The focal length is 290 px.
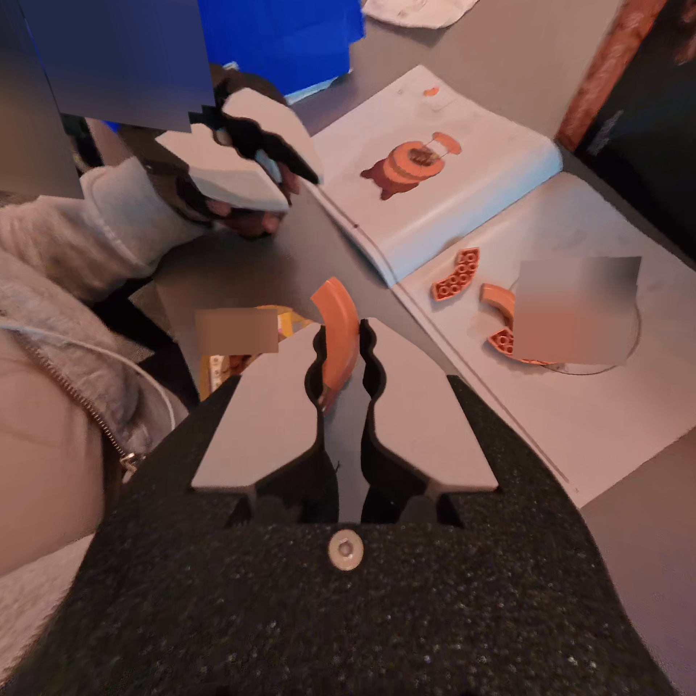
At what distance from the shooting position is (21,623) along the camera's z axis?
0.412ft

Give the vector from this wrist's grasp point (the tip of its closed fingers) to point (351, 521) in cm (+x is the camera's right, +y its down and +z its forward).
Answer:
(0.4, 12.9, 5.8)

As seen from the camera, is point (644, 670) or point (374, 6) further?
point (374, 6)

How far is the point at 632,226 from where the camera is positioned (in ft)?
0.74

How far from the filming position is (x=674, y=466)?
18.0cm

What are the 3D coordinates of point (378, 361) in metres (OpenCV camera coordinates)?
(0.010, 0.005, 0.100)

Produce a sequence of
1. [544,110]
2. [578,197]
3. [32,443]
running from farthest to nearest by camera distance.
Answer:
[544,110]
[578,197]
[32,443]

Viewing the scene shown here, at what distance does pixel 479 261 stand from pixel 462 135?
5.00 inches

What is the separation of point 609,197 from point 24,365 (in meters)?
0.44

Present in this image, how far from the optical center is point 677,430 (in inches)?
7.28

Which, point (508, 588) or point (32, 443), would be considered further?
point (32, 443)

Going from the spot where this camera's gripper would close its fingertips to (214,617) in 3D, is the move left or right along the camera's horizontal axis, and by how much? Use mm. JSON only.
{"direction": "left", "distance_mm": 18}

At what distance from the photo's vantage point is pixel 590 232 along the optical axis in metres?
0.23

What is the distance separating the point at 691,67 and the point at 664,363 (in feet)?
0.57

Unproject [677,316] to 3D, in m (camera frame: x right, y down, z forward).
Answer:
(0.229, -0.022, 0.203)

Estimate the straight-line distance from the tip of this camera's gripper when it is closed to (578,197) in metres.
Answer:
0.24

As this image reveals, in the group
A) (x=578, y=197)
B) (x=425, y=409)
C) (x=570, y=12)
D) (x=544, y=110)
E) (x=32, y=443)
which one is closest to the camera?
(x=425, y=409)

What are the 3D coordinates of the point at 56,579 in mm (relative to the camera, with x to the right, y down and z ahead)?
(-143, 114, 144)

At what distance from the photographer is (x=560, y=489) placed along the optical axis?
0.206 feet

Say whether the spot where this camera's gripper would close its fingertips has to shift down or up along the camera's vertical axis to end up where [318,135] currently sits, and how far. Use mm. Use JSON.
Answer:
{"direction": "up", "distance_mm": 214}

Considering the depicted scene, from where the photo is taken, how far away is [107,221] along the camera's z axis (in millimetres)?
244

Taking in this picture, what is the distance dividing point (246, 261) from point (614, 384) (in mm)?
308

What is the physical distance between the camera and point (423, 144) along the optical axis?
0.28m

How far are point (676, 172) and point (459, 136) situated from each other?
0.520ft

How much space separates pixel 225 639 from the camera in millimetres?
40

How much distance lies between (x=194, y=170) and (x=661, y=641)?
1.168ft

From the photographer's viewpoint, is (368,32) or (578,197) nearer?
(578,197)
